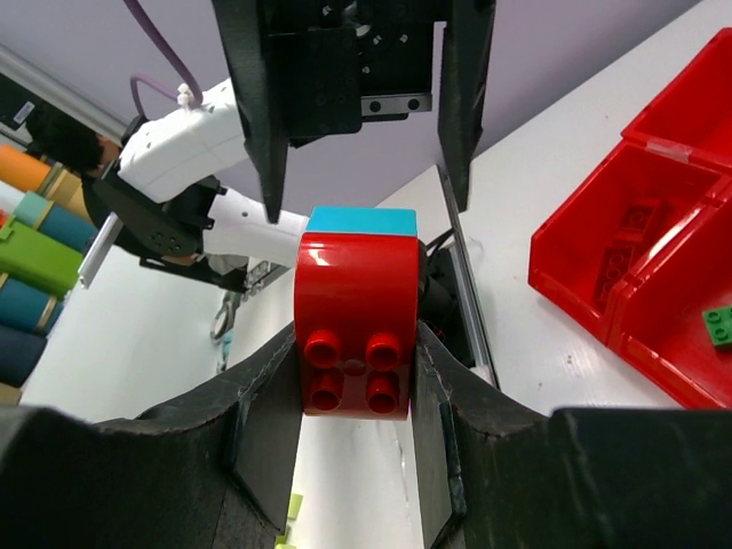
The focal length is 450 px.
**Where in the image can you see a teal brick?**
[364, 221]

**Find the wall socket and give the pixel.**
I don't see any wall socket in this image.

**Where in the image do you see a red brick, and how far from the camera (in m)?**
[355, 300], 0.117 metres

